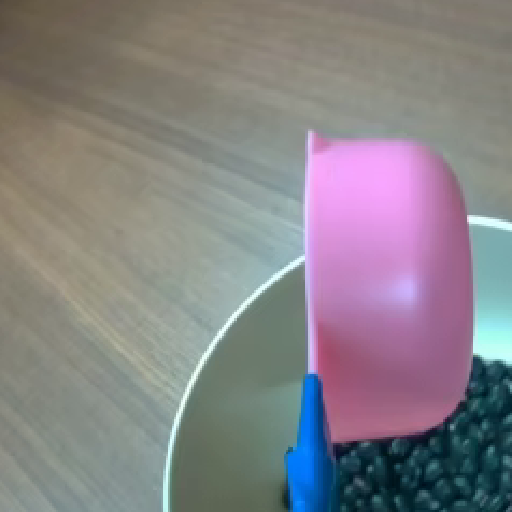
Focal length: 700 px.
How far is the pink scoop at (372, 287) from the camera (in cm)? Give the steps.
Physical span ≈ 3.2 cm
Edge pixels: (308, 287), (472, 287)
Apparent span = 472 - 308 = 164 px
Distance = focal length × physical span / apparent span = 700 × 3.2 / 164 = 13.7 cm
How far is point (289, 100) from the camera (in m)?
0.456
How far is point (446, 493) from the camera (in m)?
0.261
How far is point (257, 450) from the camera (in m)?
0.278
